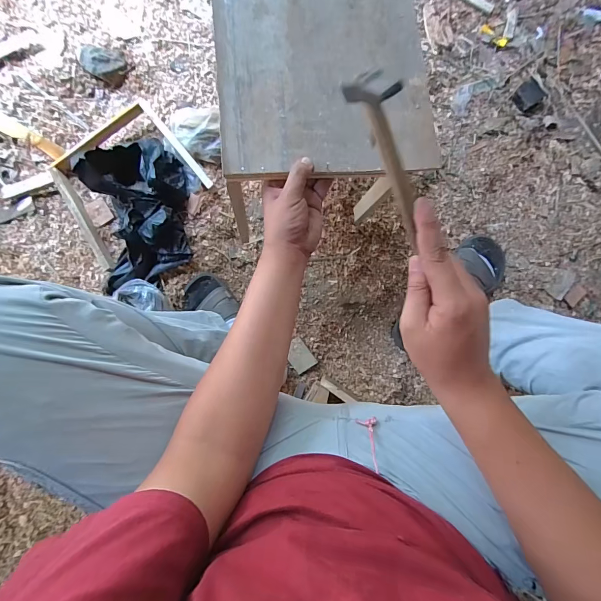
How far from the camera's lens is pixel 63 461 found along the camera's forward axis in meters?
0.329

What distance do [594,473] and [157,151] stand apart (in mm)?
818

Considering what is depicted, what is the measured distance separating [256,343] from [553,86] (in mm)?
941

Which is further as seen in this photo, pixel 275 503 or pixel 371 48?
pixel 371 48

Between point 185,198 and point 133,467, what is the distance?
556mm

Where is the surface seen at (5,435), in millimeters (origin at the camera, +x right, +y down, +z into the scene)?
(-265, 122, 310)

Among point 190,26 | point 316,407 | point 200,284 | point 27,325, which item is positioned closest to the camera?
point 27,325

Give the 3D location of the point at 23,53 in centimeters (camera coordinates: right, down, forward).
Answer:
(-63.3, -56.6, 79.1)

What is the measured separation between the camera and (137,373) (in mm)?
364

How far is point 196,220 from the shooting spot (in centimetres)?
75.1

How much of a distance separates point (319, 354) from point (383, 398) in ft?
0.528

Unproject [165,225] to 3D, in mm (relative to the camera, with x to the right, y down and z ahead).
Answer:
(-266, -149, 681)

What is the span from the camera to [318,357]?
0.756 m

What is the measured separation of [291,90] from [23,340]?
1.376 ft

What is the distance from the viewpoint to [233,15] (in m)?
0.468

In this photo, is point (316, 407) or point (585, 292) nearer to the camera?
point (316, 407)

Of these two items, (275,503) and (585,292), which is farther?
(585,292)

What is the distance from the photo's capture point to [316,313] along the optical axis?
2.520 ft

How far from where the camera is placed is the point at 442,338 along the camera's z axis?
300mm

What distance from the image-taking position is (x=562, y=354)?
463 millimetres

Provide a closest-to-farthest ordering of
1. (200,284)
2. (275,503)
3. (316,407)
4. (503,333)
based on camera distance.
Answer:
(275,503)
(316,407)
(503,333)
(200,284)

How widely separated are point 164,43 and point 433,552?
3.450 ft

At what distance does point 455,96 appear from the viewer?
0.792m
